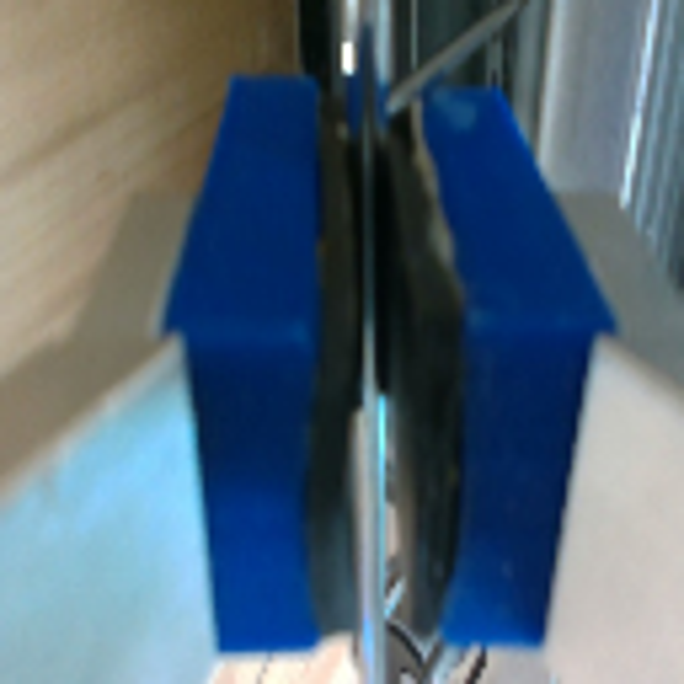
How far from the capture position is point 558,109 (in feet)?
0.840

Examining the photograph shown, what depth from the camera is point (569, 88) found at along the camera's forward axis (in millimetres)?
251
